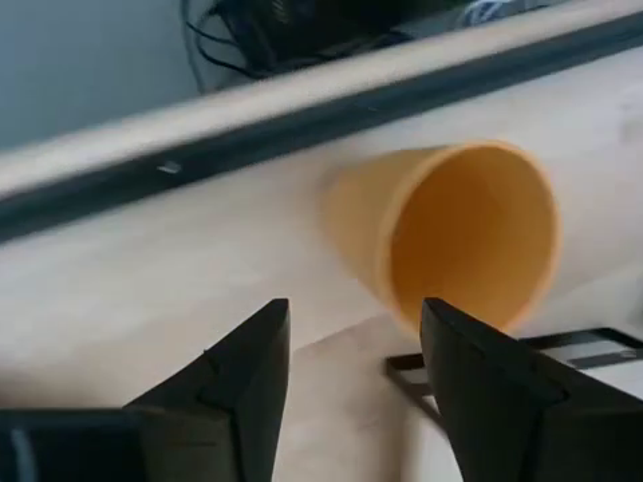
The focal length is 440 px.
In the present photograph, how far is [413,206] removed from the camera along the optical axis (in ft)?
0.802

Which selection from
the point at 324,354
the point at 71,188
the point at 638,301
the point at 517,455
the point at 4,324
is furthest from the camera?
the point at 638,301

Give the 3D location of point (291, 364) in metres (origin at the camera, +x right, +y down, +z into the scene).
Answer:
(-0.018, 0.072, 0.252)

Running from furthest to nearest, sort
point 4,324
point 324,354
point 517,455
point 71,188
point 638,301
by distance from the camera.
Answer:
point 638,301 > point 324,354 > point 4,324 > point 71,188 > point 517,455

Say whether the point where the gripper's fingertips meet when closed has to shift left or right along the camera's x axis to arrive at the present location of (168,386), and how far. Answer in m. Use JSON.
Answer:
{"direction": "left", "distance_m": 0.032}

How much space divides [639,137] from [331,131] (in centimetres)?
23.5

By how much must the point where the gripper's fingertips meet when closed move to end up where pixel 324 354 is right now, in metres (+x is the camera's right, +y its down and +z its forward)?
(-0.007, 0.047, 0.148)

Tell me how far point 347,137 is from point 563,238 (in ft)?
0.573

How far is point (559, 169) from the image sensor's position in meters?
0.284

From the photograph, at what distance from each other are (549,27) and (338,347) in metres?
0.221

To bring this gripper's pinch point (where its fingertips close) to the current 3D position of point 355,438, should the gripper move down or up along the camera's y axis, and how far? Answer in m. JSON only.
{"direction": "down", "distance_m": 0.108}

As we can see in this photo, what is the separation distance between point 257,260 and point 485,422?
0.561 feet

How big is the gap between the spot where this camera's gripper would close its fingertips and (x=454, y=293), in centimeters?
9.8

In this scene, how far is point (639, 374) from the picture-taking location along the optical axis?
287mm

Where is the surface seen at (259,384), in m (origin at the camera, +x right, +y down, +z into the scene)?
(-0.010, 0.024, 0.071)

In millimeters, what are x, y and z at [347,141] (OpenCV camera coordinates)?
(14, -53, 233)

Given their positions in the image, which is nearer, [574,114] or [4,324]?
[4,324]

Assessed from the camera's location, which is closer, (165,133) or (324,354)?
(165,133)

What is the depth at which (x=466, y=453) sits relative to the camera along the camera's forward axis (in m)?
0.082

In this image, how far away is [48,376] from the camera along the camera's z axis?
0.690ft

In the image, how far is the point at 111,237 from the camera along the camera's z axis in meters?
0.206

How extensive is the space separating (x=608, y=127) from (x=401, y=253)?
177 mm

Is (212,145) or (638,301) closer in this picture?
(212,145)

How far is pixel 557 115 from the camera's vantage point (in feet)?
0.902

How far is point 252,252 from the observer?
0.230 metres

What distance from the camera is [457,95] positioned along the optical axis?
0.232 meters

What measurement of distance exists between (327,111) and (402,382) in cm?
15.5
